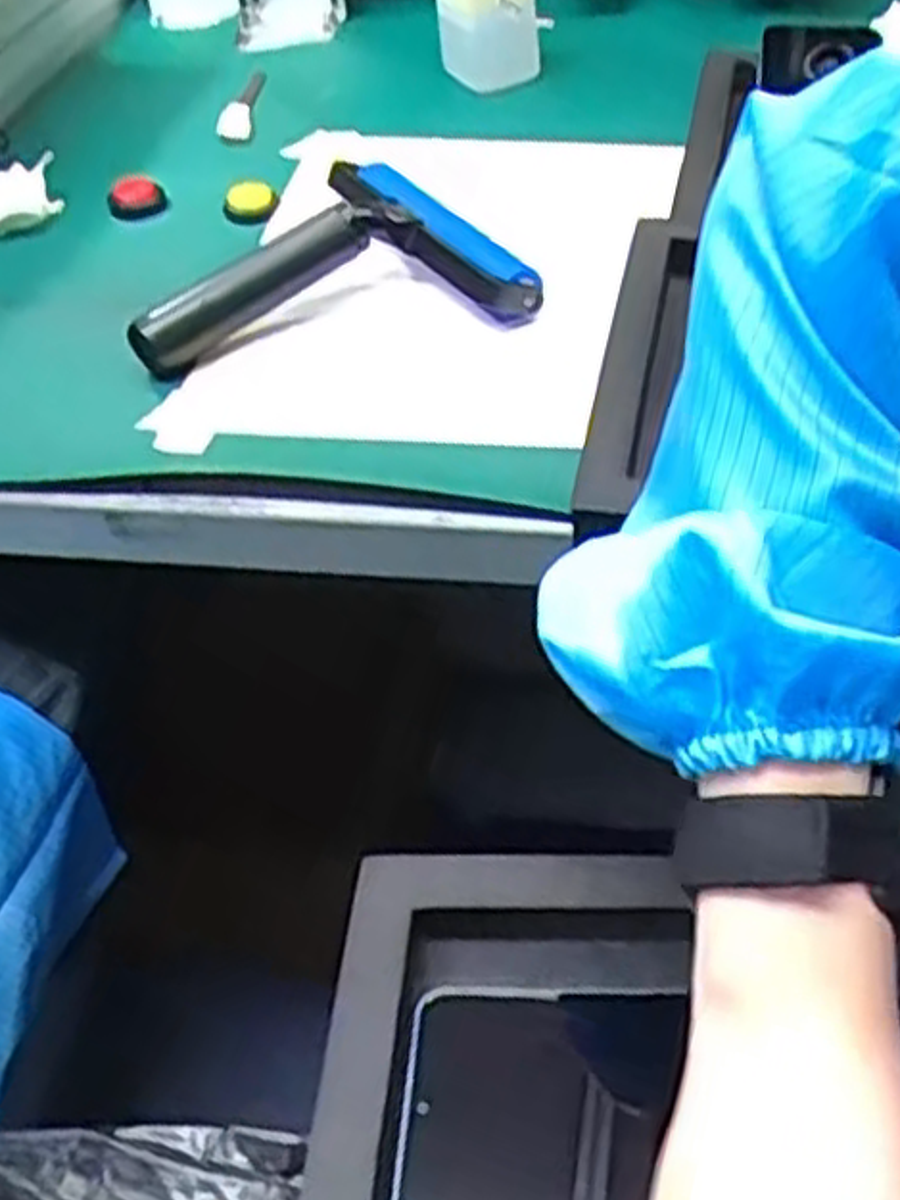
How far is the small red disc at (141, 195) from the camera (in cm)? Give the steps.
Edge pixels: (107, 199), (168, 200)
Physical span ≈ 3.6 cm
Span in the image = √((168 - 107)² + (200 - 199)²) = 61 px
Focal length ≈ 1200 px
Distance from the camera = focal length × physical span / span in the image = 1200 × 3.6 / 61 = 70.8 cm
